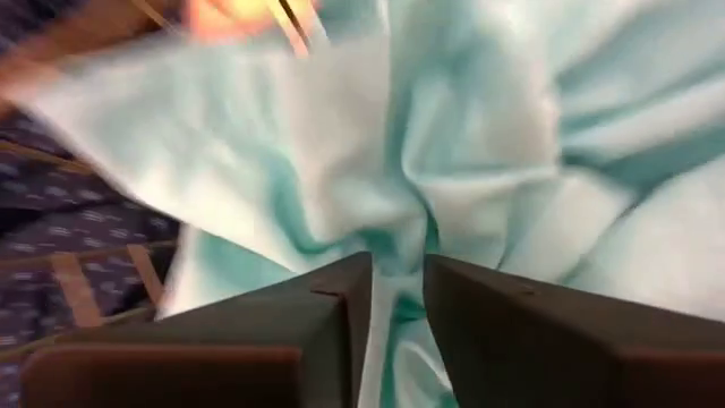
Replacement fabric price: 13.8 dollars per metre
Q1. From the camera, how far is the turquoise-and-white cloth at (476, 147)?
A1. 108 mm

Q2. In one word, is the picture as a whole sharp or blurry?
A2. Blurry

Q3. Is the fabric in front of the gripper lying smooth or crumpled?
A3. Crumpled, with loose folds

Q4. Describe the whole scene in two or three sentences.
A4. A pale turquoise and white cloth lies in loose folds across most of the view, with two dark gripper fingers reaching in from the bottom. On the left is a dark patterned surface crossed by brown strips, and a bright orange glow shows near the top.

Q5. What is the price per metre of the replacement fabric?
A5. 13.8 dollars

